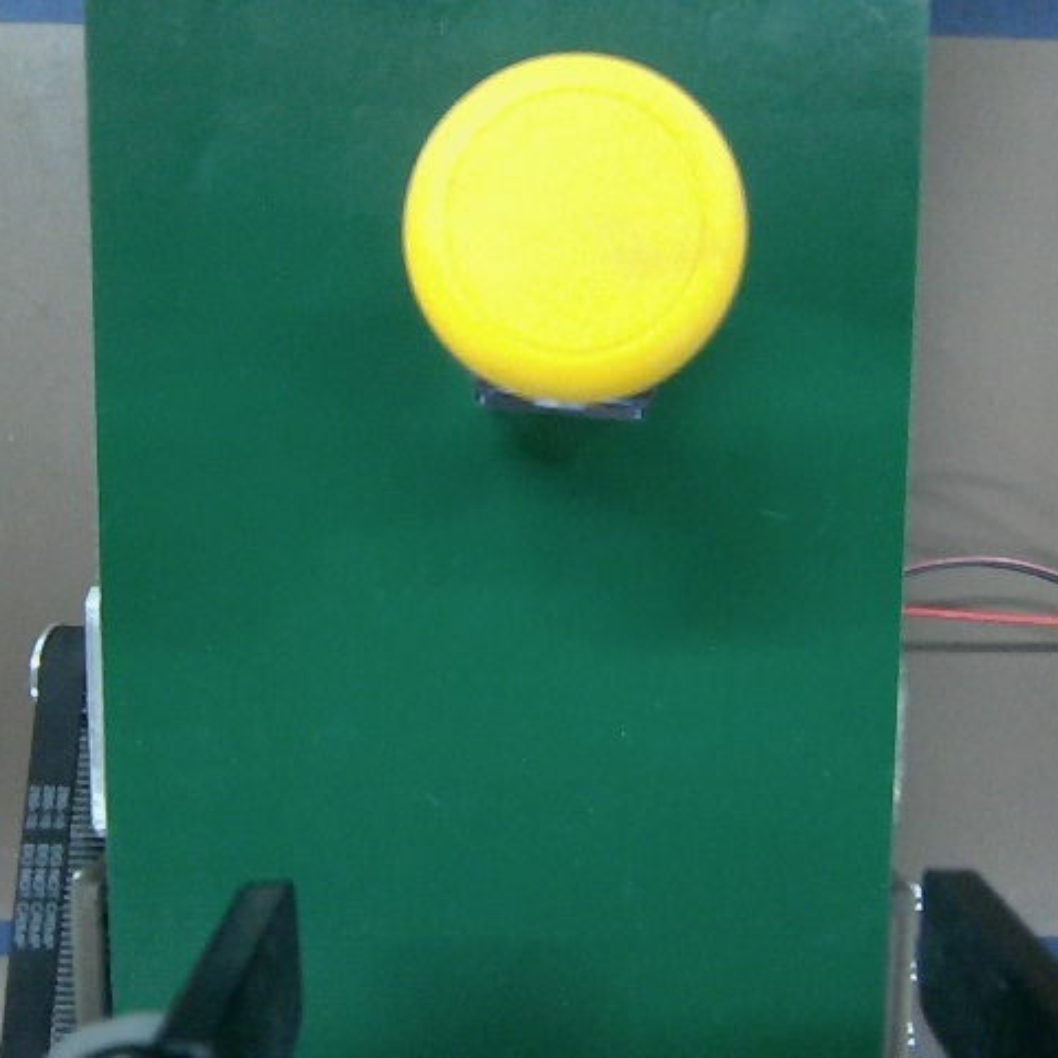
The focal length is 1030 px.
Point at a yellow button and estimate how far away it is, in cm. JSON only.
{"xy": [576, 225], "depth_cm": 12.9}
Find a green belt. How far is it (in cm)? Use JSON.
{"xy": [481, 730], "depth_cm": 19.1}
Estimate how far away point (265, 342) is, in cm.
18.4
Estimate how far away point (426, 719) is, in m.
0.191
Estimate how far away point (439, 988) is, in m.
0.197
